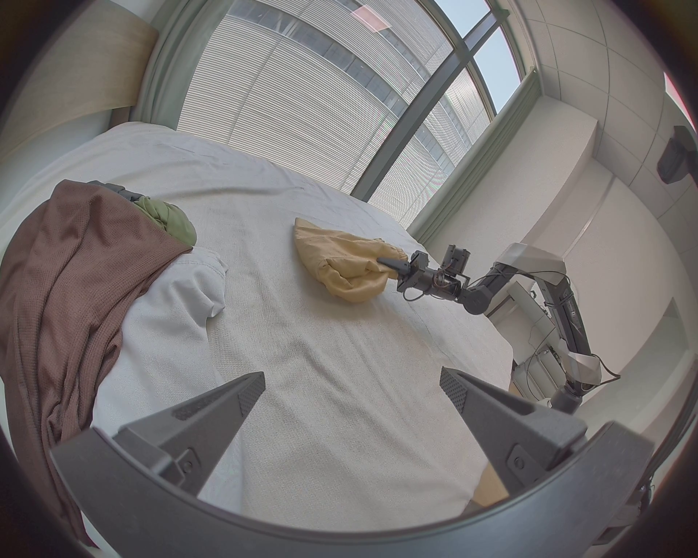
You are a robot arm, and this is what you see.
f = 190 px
Looking at this photo, what's the depth of the surface at 280,433?
14.8 cm
What depth does the camera see the surface at 267,254 at?
33.7 cm
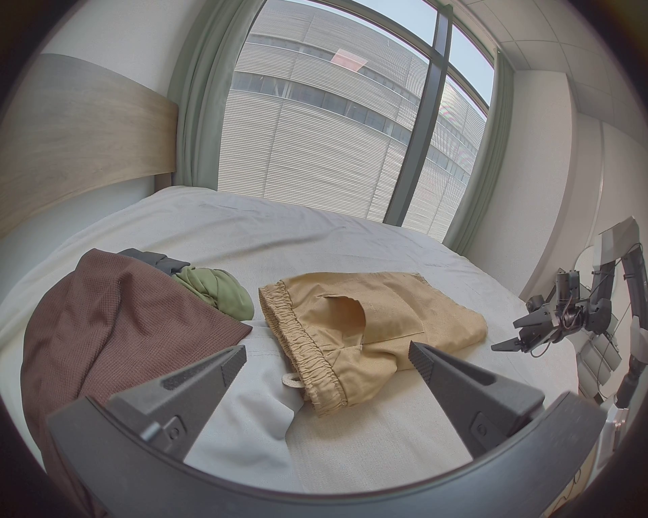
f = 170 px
Looking at this photo, what's the depth of the surface at 461,296?
46.7 cm
What depth does the camera see the surface at 441,311 at?
29.6 cm
